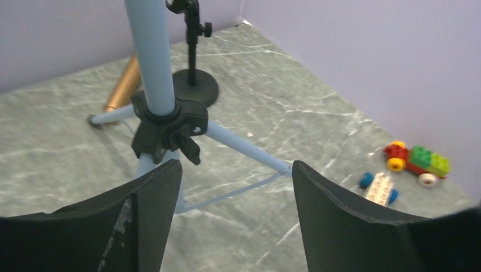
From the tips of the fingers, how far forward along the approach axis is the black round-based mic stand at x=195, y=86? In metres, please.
0.326
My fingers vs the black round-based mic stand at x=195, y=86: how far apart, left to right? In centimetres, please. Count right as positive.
-9.8
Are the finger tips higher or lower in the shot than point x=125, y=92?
lower
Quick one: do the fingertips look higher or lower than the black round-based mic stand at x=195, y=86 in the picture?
lower
